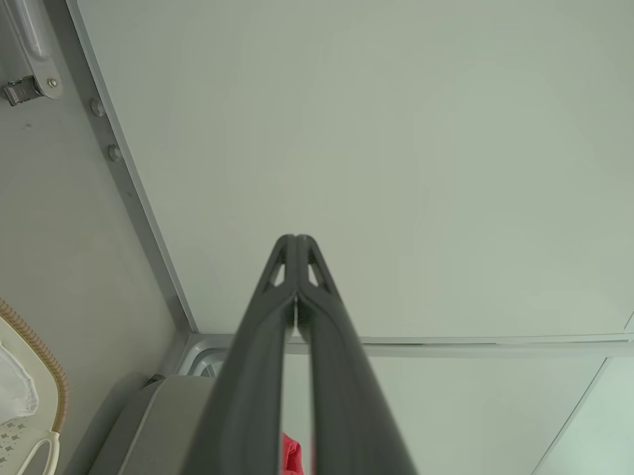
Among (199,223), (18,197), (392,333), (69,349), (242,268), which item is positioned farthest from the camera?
(392,333)

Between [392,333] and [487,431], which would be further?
[487,431]

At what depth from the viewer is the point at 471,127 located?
0.576 metres

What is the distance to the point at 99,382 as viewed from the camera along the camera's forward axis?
0.630m

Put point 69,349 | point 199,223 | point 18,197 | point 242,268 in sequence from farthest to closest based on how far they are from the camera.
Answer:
point 242,268
point 199,223
point 69,349
point 18,197

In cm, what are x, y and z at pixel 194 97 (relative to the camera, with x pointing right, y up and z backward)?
(-22.4, 25.8, -56.5)

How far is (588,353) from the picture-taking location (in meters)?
0.849

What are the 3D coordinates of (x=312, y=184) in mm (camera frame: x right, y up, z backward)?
(-10, 108, -654)

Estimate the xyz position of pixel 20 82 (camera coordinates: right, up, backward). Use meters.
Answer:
(-0.446, 0.234, -0.424)

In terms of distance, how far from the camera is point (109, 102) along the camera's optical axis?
0.572m

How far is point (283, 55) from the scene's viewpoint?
52.6 cm

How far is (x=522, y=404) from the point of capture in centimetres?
101.1

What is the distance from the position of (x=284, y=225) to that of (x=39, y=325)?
0.483m

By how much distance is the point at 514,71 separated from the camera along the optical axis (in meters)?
0.522

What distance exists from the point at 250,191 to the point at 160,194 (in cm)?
20.2

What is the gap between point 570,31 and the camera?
1.594 feet

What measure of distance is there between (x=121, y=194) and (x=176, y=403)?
1.567ft

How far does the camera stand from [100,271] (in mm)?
642

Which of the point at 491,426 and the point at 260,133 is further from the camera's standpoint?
the point at 491,426

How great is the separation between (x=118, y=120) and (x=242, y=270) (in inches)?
16.66

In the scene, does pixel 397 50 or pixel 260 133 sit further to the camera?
pixel 260 133

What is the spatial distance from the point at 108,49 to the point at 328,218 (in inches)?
20.52

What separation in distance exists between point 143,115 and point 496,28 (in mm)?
617
